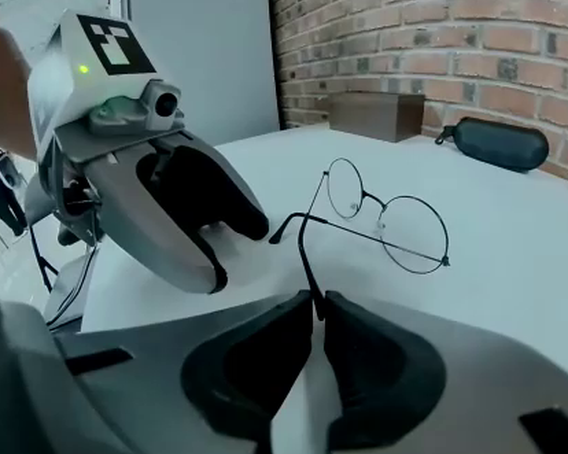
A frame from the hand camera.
Can you tell me whether pixel (412, 313) or pixel (345, 103) is closer to the camera? Answer: Pixel (412, 313)
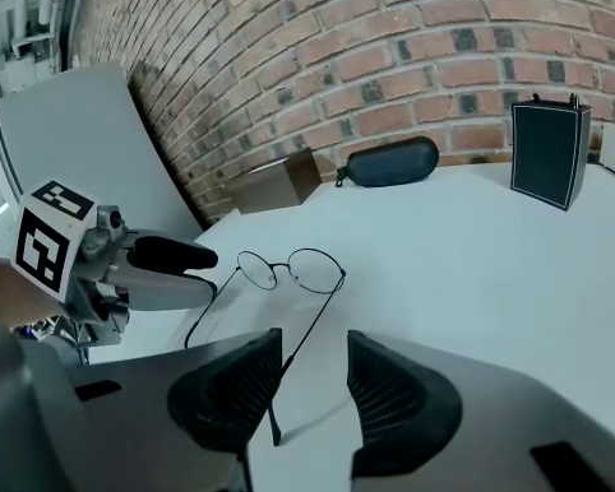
Can you tell me whether pixel (253, 94) or pixel (300, 302) is closer to the camera? Answer: Pixel (300, 302)
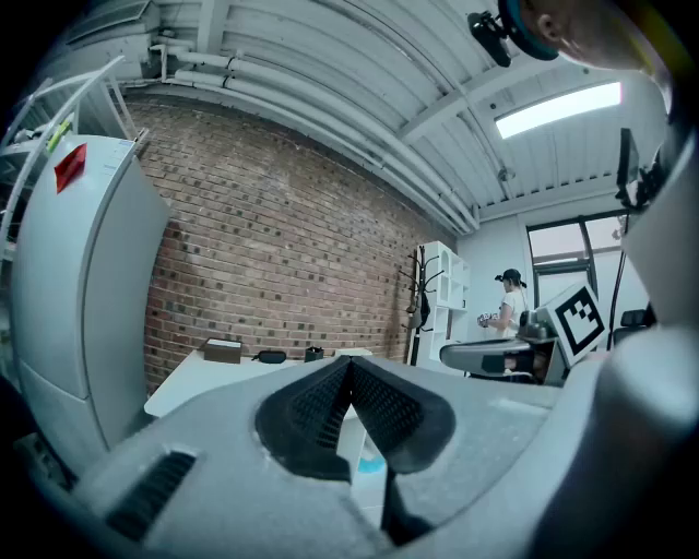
Can you tell me whether pixel (375, 272) or pixel (499, 234) is closer to the camera? Answer: Pixel (375, 272)
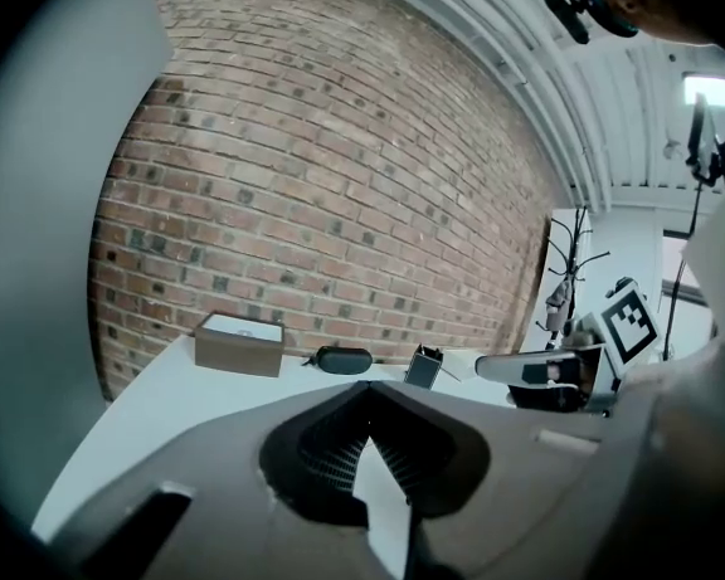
Can you tell me whether pixel (373, 256) or pixel (481, 318) is closer to the camera? Answer: Pixel (373, 256)
